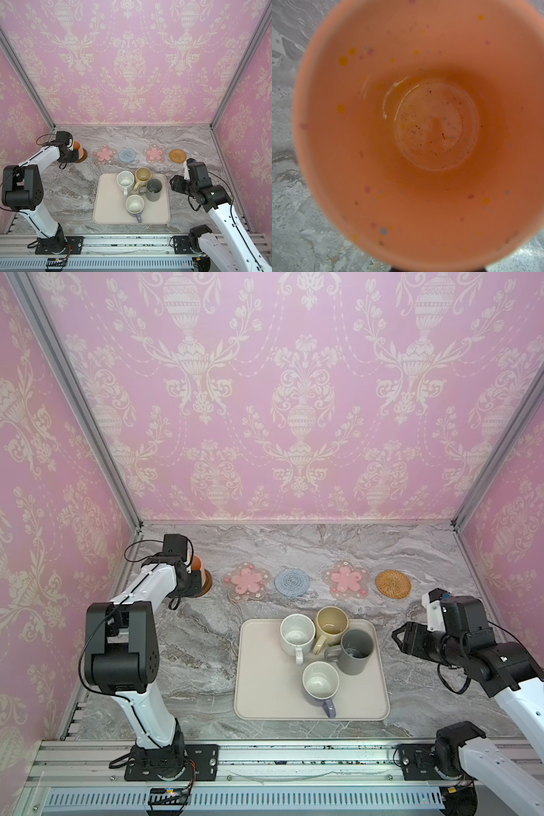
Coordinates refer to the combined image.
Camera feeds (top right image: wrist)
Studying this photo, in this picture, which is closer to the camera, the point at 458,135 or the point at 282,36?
the point at 458,135

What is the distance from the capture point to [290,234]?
185 millimetres

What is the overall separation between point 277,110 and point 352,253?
15.5 cm

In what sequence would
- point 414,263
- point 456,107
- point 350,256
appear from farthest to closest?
point 350,256 > point 456,107 > point 414,263

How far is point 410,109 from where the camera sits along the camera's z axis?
13.1cm

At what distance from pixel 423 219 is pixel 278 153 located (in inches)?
7.05

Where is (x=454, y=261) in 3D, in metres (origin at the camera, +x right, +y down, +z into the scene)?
(0.015, 0.037, 0.047)

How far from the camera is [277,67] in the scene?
0.593ft

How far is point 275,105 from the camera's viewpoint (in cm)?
18.3

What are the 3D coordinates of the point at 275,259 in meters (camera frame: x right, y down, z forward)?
(-0.132, 0.119, 0.189)

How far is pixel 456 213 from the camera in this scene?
0.216 ft

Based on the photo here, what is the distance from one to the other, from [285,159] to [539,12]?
0.29m

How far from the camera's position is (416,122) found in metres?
0.13

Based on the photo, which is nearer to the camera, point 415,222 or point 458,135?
point 415,222

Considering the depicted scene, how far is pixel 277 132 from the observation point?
7.22 inches

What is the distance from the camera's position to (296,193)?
182mm

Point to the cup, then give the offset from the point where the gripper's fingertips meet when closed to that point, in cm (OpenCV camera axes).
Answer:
[434, 129], offset (0.5, -5.5, 3.4)

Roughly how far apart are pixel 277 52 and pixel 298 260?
0.20 m
